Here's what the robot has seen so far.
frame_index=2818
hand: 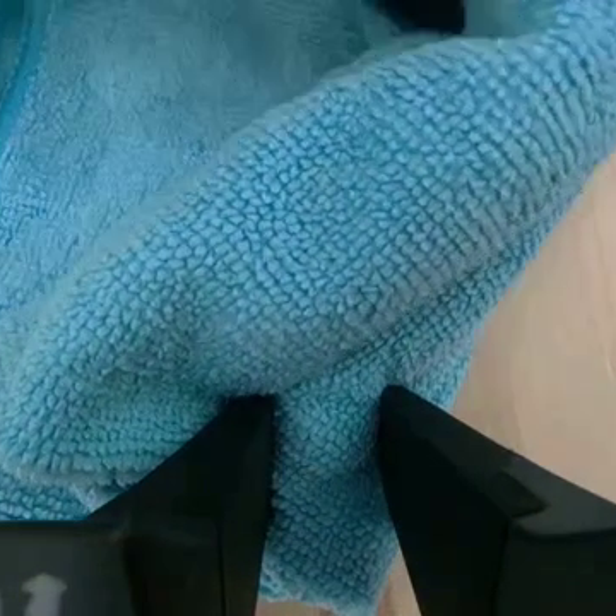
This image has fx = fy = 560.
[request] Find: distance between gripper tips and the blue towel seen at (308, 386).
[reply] 1.7 centimetres.
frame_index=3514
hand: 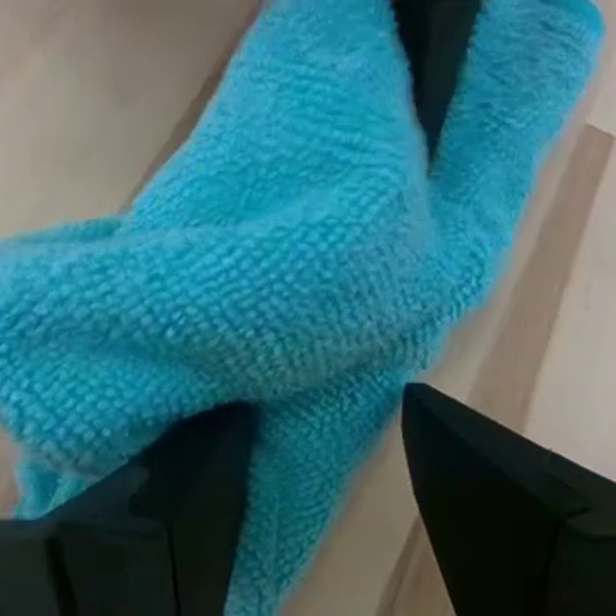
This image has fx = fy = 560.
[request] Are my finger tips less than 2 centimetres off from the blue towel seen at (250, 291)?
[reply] No.
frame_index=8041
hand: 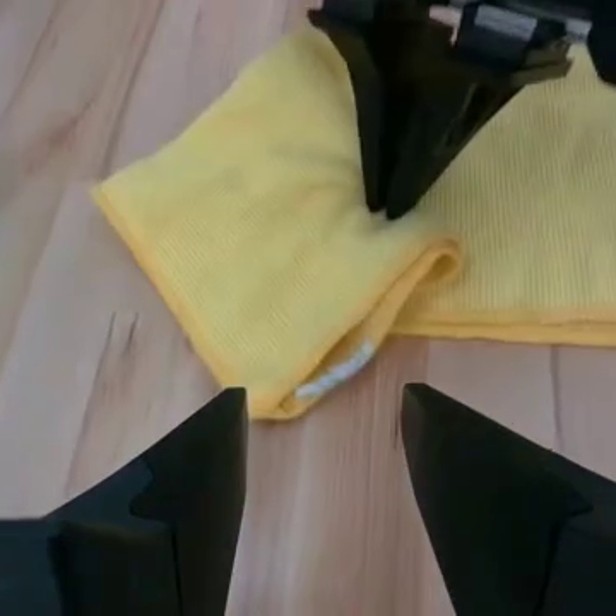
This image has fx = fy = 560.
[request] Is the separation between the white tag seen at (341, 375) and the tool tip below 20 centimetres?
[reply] Yes.
